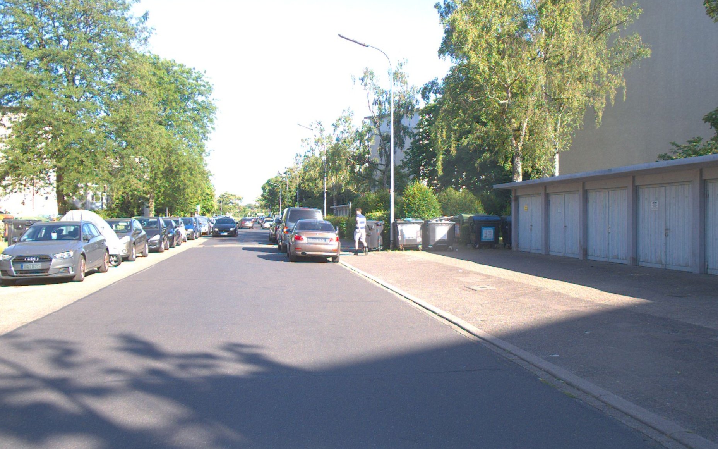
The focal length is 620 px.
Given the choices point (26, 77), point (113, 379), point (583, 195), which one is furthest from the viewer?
point (26, 77)

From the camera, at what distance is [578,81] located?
3090 centimetres

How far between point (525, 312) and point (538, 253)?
14704 millimetres

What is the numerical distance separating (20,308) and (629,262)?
52.6 feet

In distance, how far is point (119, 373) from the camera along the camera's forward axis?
6285 mm

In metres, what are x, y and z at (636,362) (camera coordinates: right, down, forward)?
(3.03, 1.43, 6.79)

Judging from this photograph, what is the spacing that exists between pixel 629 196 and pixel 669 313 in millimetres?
9554

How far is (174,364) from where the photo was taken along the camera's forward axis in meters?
6.61

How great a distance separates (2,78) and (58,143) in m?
4.61

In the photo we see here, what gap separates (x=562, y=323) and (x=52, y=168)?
3594cm

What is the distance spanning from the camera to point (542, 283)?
14.2 m

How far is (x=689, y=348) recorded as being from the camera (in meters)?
7.26

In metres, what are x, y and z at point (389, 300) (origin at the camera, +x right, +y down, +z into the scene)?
(0.60, 1.42, 12.33)

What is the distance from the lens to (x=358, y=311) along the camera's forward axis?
1077 centimetres

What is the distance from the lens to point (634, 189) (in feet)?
60.6

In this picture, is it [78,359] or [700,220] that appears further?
[700,220]

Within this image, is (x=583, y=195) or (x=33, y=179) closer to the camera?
(x=583, y=195)

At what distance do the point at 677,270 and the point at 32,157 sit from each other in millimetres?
34895

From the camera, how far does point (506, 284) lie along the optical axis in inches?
563

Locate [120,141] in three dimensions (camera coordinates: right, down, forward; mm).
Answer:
(-15544, -5183, 40980)

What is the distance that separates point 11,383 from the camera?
19.4 ft

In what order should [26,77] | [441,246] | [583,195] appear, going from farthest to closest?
[26,77] > [441,246] > [583,195]
